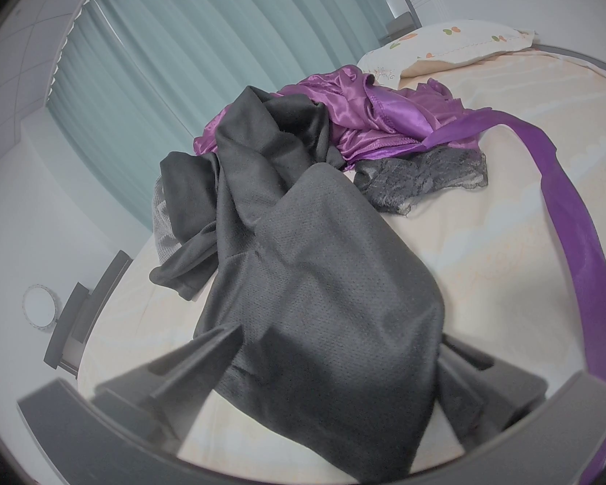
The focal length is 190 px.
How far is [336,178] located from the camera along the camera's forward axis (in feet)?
0.340

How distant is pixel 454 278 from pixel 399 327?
35 millimetres

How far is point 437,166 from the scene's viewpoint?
0.341ft

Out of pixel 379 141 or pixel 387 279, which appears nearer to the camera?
pixel 387 279

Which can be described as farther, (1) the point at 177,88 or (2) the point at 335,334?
(1) the point at 177,88

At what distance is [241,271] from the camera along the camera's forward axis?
140mm

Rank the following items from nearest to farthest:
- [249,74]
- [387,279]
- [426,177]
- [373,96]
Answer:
[387,279], [426,177], [373,96], [249,74]

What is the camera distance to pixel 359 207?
0.092 metres

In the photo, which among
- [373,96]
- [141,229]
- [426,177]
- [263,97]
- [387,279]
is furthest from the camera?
[141,229]

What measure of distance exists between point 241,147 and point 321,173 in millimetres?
88

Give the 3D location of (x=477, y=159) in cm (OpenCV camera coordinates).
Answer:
(11.7, -5.5, 8.9)

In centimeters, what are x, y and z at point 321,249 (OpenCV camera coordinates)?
(1.0, 0.4, 10.0)

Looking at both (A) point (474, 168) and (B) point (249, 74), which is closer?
(A) point (474, 168)

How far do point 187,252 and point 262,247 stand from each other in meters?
0.097

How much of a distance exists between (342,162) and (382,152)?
0.042 m

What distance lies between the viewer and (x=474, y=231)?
0.243ft

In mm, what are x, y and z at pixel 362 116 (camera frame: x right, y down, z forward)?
(55, -117, 148)

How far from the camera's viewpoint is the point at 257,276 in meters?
0.126

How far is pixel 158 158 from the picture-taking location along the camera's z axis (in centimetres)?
144.3

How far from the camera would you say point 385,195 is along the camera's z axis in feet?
0.385

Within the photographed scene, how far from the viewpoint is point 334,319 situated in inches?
3.33

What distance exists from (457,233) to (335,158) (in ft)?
0.425

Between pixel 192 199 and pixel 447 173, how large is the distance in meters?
0.228
